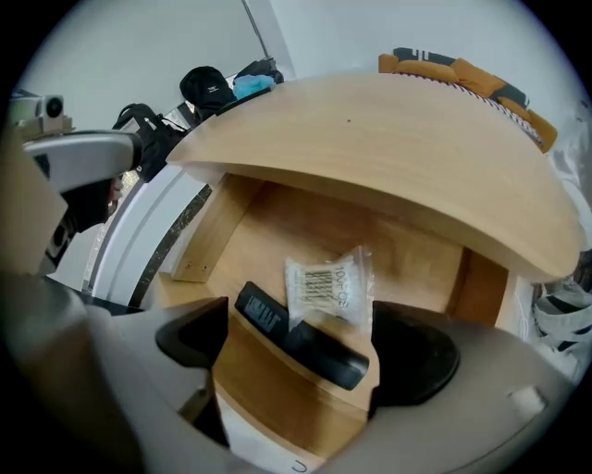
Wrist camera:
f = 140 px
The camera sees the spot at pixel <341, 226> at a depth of 18.1 centimeters.
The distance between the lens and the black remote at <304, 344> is 12.9 centimeters.
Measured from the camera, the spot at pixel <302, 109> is 13.7 centimeters away.
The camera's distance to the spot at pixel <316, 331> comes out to 13.4 centimeters.
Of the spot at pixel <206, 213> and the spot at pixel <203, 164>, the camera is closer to the spot at pixel <203, 164>.
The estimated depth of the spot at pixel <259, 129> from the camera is 13.9 centimeters.
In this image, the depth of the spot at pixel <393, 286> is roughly 13.2 centimeters.
